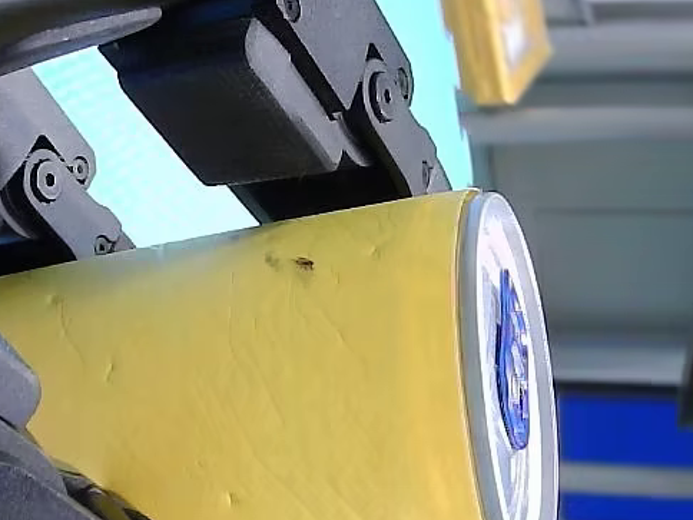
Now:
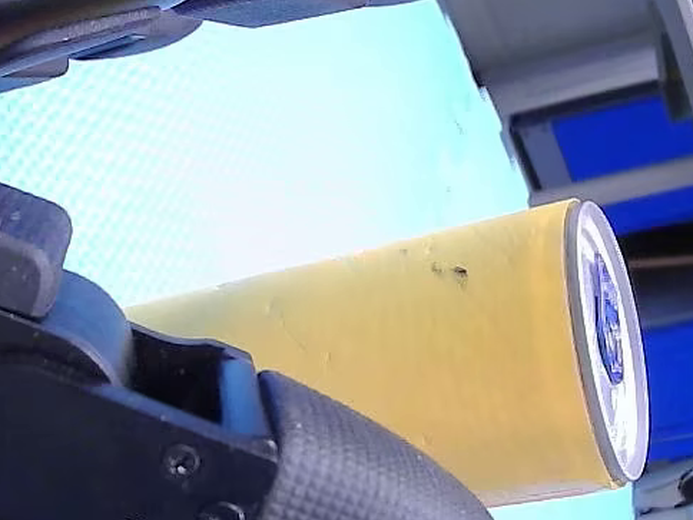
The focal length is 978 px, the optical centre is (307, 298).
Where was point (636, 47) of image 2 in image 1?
[670, 346]
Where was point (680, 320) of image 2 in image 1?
out of view
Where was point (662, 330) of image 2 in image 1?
out of view
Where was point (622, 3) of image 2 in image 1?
[671, 298]
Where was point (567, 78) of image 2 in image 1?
[592, 358]
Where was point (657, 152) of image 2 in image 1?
[655, 457]
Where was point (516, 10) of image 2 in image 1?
[566, 276]
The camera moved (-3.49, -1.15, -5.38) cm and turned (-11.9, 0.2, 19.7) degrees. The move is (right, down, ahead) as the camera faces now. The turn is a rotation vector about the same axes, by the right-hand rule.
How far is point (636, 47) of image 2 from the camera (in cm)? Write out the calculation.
Match in image 1: (670, 346)
Lens distortion: too large to triangulate
Depth ≈ 249.2 cm
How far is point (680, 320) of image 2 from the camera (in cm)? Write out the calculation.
Match in image 1: out of view, so can't triangulate
Depth ≈ 330.3 cm
